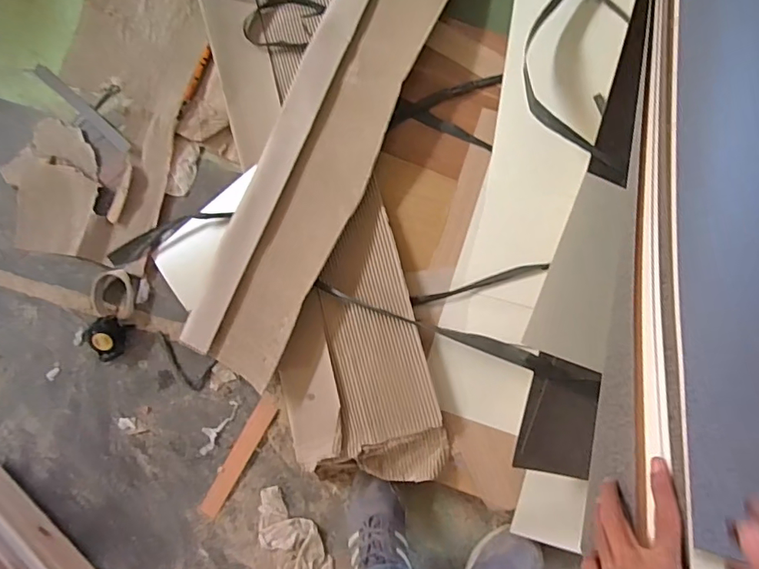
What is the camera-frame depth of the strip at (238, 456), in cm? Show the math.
Edge pixels: (274, 395), (205, 516)
Physical size across the view ≈ 25.3 cm
Size in the image = √((274 - 205)² + (516 - 395)²) = 139 px
Focal length ≈ 500 px
Distance from the camera = focal length × physical size / size in the image = 500 × 25.3 / 139 = 91.0 cm
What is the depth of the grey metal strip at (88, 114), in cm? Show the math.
Edge pixels: (36, 65), (129, 150)
Physical size across the view ≈ 23.8 cm
Size in the image = √((129 - 36)² + (150 - 65)²) = 126 px
Distance from the camera = focal length × physical size / size in the image = 500 × 23.8 / 126 = 94.4 cm
